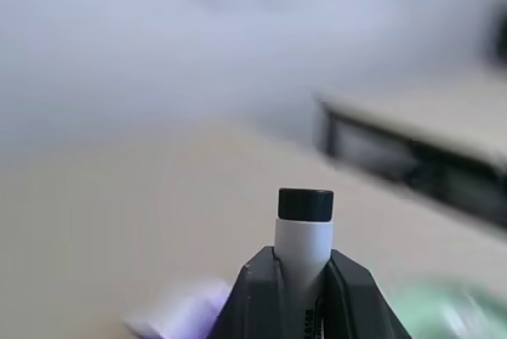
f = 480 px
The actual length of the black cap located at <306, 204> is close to 14 millimeters.
